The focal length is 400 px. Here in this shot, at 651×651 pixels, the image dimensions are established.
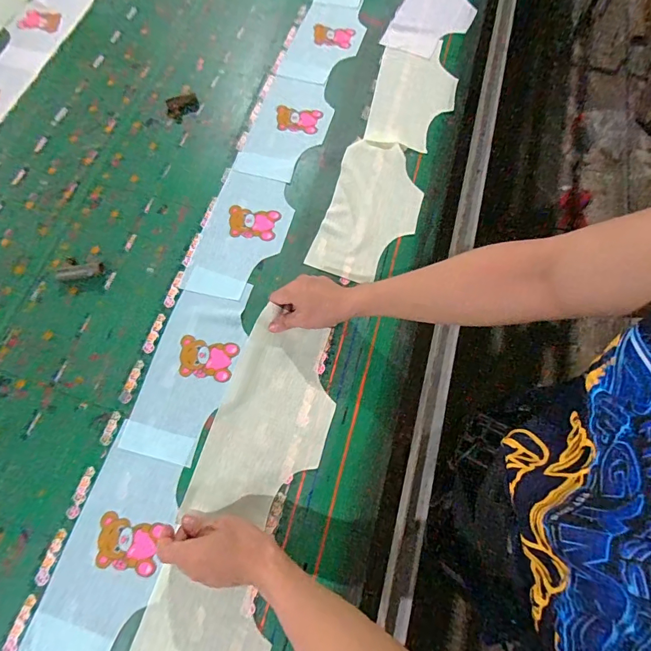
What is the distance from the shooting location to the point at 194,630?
18.69 inches

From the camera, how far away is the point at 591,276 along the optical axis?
0.336 m

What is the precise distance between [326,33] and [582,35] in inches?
79.06

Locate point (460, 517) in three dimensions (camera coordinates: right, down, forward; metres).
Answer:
(0.198, 0.281, 0.589)

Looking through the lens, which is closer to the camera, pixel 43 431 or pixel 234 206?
pixel 43 431

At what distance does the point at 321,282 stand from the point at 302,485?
273 millimetres

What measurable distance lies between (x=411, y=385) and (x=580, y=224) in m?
1.522

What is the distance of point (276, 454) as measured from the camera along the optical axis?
0.543m

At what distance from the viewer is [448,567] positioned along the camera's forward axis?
57.4cm

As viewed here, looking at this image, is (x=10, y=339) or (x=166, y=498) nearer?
(x=166, y=498)

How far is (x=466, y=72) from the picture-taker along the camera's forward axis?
0.809 meters

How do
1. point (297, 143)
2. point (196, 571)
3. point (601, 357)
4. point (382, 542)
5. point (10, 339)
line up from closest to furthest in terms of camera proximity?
point (601, 357) < point (196, 571) < point (382, 542) < point (10, 339) < point (297, 143)

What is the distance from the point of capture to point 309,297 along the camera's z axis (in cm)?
53.8

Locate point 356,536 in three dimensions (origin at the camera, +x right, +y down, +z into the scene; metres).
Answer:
(0.039, 0.268, 0.509)

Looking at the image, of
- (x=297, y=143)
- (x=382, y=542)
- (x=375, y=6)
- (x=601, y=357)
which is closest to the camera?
(x=601, y=357)

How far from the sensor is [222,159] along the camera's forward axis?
714 mm

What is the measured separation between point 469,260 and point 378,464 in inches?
11.48

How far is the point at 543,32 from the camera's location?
7.025 feet

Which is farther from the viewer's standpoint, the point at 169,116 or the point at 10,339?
the point at 169,116

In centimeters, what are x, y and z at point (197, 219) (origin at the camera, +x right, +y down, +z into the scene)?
(-21.6, -17.9, 67.8)

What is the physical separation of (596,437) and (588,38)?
102.89 inches

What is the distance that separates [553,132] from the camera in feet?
6.747

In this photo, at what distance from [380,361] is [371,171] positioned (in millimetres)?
342
